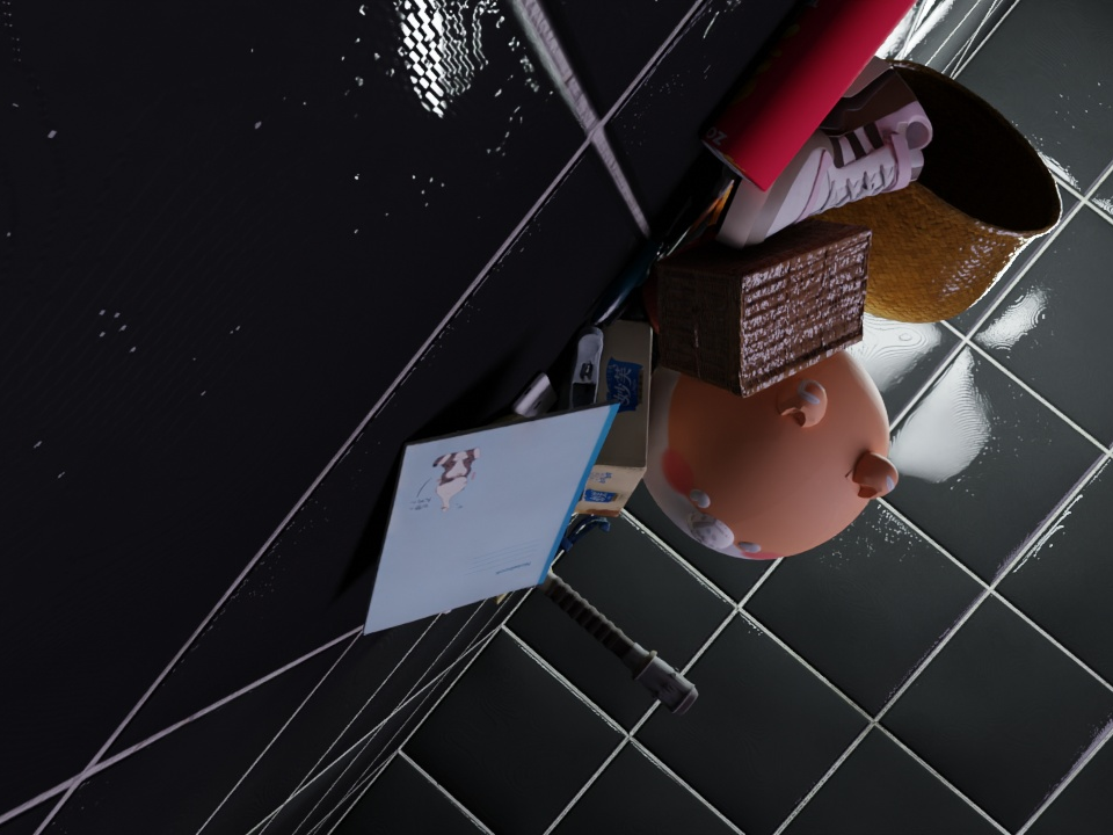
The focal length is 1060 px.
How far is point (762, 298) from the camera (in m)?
0.936
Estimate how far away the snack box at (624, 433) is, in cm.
111.1
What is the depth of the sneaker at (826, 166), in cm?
97.8
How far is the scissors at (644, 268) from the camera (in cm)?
98.1
